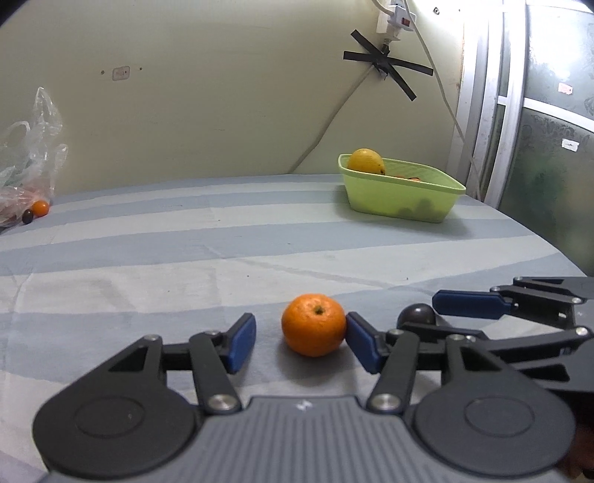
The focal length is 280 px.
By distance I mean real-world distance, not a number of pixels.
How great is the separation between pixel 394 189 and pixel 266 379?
0.850 ft

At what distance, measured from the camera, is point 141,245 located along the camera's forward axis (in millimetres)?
239

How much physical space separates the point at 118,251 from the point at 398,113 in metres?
0.584

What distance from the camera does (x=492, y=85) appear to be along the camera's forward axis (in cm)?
46.4

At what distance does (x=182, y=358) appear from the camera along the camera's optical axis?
0.086 m

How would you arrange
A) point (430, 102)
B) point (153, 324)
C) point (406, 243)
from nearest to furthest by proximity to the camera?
point (153, 324) < point (406, 243) < point (430, 102)

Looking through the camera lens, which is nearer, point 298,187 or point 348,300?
point 348,300

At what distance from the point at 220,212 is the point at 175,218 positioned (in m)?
0.055

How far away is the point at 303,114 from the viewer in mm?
479

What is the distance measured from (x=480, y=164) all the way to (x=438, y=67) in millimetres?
267

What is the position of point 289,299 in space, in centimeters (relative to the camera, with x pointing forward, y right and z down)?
(19.4, -1.0, 3.1)

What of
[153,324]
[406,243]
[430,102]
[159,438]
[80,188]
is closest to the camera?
[159,438]

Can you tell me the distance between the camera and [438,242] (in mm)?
291

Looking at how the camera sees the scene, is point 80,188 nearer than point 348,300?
No

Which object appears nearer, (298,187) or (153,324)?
(153,324)

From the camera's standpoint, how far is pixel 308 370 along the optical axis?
0.469ft

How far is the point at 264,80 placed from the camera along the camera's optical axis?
0.422 metres

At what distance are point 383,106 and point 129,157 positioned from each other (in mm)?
519

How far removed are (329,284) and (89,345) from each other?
181 mm

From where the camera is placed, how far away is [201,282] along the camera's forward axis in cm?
20.0

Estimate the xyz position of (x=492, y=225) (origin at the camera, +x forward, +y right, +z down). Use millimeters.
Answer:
(362, 298, -47)

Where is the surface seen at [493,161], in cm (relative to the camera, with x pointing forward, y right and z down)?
(53.7, 47.0, -23.3)

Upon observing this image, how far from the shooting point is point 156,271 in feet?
0.680
